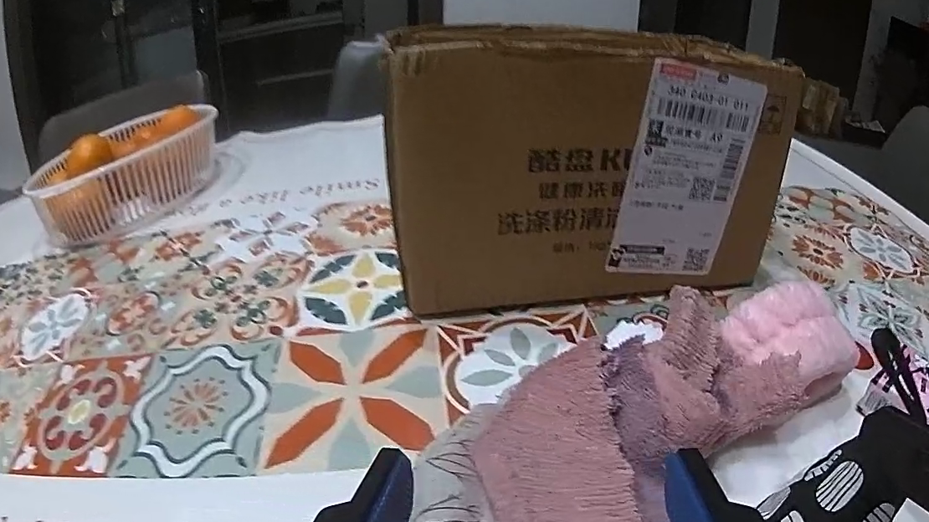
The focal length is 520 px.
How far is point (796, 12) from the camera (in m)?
2.05
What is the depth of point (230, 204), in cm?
43.1
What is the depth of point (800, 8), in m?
2.04
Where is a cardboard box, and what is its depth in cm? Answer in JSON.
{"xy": [513, 129], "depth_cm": 23.5}
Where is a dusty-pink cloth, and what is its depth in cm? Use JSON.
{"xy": [555, 476], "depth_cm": 17.6}
